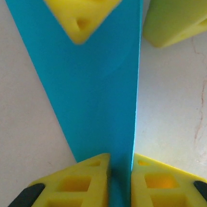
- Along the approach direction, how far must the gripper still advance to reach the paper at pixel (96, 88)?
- 1 inch
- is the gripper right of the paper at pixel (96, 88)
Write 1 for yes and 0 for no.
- 1
